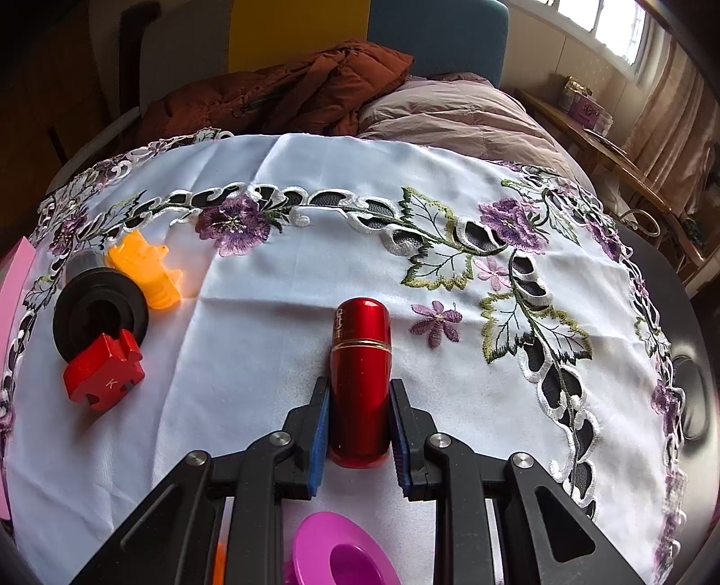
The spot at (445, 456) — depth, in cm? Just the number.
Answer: 7.0
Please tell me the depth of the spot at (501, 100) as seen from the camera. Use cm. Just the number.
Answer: 31.8
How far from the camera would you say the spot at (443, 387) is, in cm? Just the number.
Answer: 12.5
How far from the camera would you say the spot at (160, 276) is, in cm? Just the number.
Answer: 11.7
